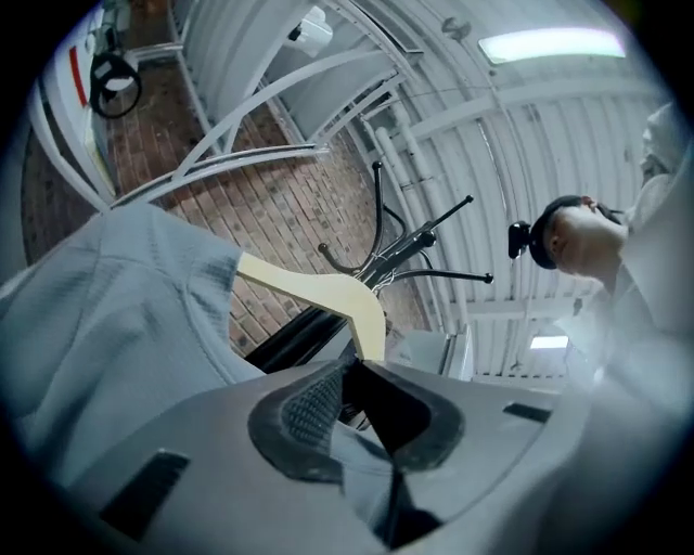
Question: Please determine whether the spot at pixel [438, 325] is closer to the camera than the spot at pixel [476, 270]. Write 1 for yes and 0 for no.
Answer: 0

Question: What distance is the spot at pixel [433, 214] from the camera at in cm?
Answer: 114.4 centimetres.

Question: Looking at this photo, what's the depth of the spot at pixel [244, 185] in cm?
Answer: 57.4 centimetres.

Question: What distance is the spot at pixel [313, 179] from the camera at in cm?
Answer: 83.2 centimetres.

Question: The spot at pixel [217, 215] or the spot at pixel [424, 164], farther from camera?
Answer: The spot at pixel [424, 164].

